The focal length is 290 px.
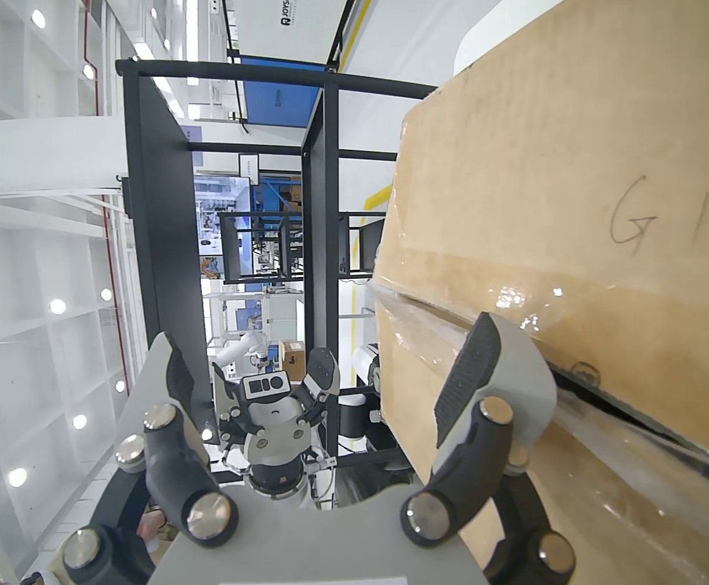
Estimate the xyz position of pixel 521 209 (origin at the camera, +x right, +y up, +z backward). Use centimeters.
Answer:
(6.4, 3.1, -11.7)

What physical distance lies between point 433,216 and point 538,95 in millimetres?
72

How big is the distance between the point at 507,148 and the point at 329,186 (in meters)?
0.455

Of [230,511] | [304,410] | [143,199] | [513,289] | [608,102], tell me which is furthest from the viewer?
[143,199]

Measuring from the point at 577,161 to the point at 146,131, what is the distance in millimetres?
644

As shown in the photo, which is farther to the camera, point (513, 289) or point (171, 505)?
point (513, 289)

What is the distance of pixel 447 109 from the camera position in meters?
0.161

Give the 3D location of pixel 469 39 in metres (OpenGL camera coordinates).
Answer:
(0.148, 0.325, -0.379)

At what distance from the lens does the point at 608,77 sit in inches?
3.41

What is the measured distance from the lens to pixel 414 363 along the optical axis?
18.9cm

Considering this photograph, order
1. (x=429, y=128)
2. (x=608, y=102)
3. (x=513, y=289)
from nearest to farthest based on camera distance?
(x=608, y=102)
(x=513, y=289)
(x=429, y=128)

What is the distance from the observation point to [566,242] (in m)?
0.100

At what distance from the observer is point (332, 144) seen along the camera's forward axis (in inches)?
21.20

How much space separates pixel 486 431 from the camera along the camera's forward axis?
6.7 centimetres

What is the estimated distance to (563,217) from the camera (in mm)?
101

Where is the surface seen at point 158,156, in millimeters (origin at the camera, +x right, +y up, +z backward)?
(-386, 263, -546)

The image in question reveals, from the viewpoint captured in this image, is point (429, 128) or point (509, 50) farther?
point (429, 128)

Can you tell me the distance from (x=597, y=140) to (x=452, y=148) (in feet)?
0.247

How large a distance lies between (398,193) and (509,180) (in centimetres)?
9.1

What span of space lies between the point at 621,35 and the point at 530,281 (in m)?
0.079

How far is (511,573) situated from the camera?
6.4cm

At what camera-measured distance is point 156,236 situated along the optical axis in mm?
525

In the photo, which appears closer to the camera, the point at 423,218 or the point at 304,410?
the point at 423,218
